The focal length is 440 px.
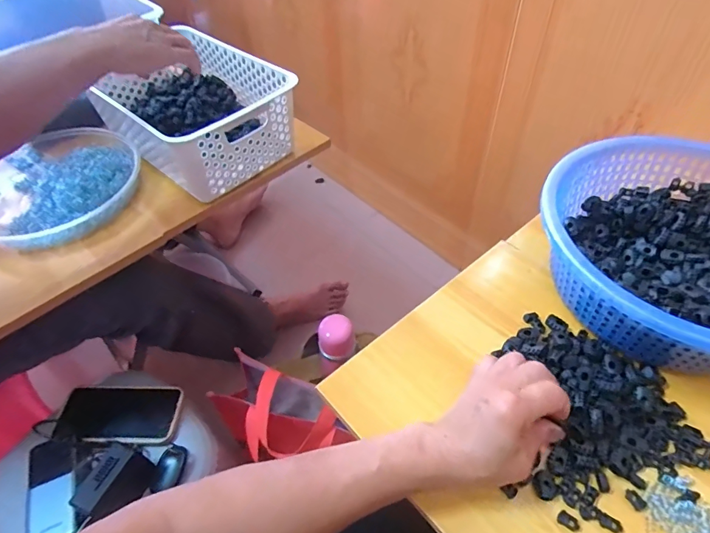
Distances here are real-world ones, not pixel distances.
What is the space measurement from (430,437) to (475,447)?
3.4 cm

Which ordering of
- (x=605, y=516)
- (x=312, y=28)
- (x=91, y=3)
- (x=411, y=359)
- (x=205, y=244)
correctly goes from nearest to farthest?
(x=605, y=516), (x=411, y=359), (x=91, y=3), (x=312, y=28), (x=205, y=244)

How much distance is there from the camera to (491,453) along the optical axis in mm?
307

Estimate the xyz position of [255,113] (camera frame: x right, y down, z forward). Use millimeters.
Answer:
(-128, -197, 560)

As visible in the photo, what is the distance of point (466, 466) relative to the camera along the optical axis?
311 millimetres

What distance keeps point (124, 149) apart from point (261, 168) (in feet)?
0.624

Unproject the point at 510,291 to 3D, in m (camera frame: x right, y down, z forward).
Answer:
(0.179, 0.028, 0.502)

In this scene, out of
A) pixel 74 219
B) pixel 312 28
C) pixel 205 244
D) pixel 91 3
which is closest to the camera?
pixel 74 219

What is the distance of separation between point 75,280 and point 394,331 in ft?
1.238

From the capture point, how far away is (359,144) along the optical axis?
1.240 metres

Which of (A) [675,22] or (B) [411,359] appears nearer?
(B) [411,359]

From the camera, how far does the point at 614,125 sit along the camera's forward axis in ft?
2.183

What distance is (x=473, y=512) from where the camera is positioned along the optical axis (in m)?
0.349

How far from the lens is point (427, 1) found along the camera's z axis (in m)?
0.800

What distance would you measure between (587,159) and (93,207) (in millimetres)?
603

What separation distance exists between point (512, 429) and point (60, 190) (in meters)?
0.604

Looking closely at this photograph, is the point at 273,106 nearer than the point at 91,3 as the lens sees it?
Yes

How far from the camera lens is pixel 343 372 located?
0.437 metres

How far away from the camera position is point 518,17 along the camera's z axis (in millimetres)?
692

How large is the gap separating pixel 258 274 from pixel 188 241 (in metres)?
0.233

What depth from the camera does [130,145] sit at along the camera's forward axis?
60.8 cm

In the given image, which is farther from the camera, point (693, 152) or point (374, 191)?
point (374, 191)

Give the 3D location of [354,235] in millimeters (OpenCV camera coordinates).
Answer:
(-3, -95, 1354)
